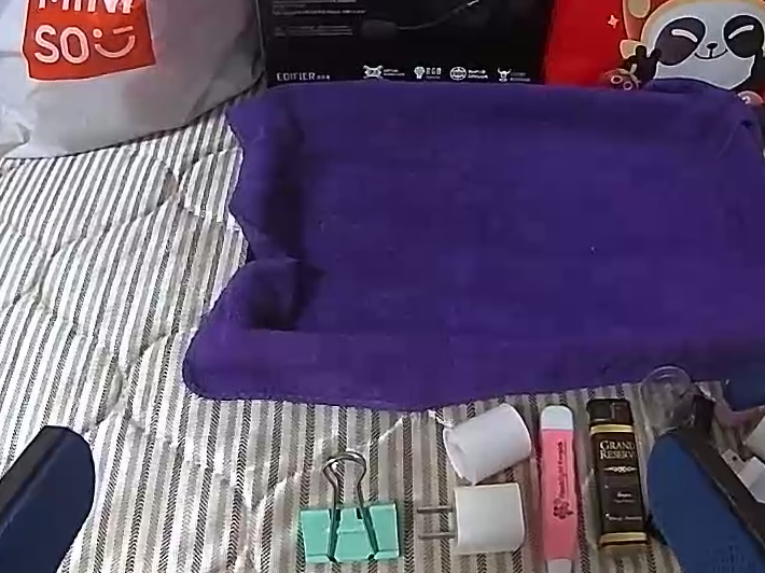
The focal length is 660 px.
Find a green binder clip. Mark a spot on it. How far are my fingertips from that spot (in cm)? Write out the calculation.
Where the fingertips would meet: at (371, 414), depth ≈ 13.1 cm
Green binder clip: at (350, 532), depth ≈ 26.4 cm
Forward = object depth - fingertip depth = 26.4 - 13.1 = 13.3 cm
Right of the fingertips ≈ -0.9 cm
Down from the fingertips ≈ 8.9 cm
Straight-line distance = √(forward² + right² + down²) = √(13.3² + (-0.9)² + 8.9²) = 16.0 cm
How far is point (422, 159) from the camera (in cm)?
43.5
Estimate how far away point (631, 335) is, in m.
0.30
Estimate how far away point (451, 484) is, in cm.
29.1
